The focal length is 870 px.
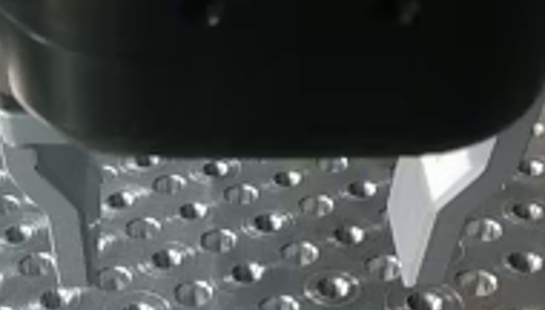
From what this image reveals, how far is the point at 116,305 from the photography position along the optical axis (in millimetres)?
192

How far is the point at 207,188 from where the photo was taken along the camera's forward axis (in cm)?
23.1

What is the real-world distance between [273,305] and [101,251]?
4.6 centimetres

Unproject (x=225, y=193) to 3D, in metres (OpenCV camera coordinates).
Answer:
(-0.012, 0.010, 0.229)

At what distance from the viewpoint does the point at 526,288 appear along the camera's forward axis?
0.20 m

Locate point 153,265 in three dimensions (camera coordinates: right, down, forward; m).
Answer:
(-0.028, 0.026, 0.204)

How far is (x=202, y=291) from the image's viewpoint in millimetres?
197

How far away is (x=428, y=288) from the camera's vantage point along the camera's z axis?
0.20 meters

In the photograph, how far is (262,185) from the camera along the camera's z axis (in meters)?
0.23

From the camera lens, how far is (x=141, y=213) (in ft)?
0.73

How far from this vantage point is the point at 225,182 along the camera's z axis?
23.3 cm

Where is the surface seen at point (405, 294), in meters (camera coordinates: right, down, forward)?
(0.029, 0.031, 0.196)

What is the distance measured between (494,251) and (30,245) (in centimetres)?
11.1

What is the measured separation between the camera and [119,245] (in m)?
0.21
